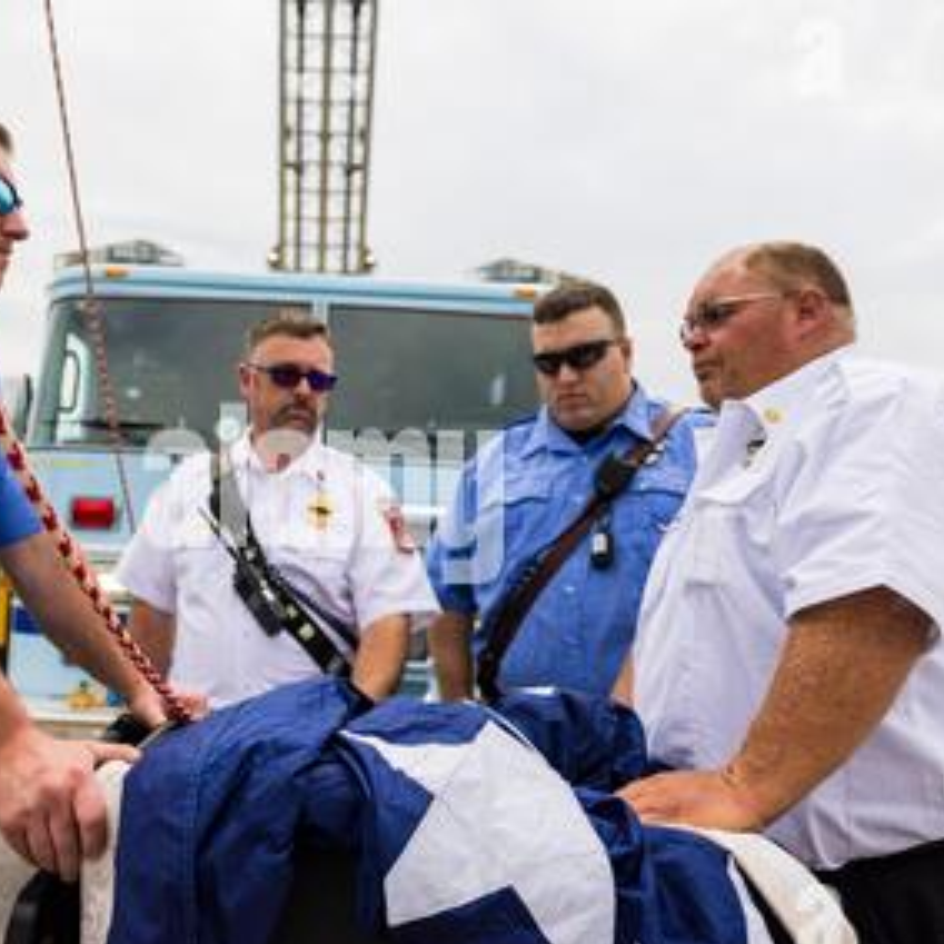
Out of the white star on flag near column 502, row 845 and the sunglasses near column 718, row 311, the one further from the camera is the sunglasses.
Looking through the camera, the blue and white flag near column 451, row 855 is about 1.39 metres away.
The distance from the camera to the point at column 255, row 628 is 2.83 metres.
The point at column 251, row 565 has a depth from the camera of 2.84 metres.
From the lens, the point at column 175, row 798 is about 1.40 metres away.
The depth of the point at column 341, row 768 is 1.42 metres.
The blue and white flag near column 451, row 855 and the sunglasses near column 718, row 311 are 0.98 metres apart.
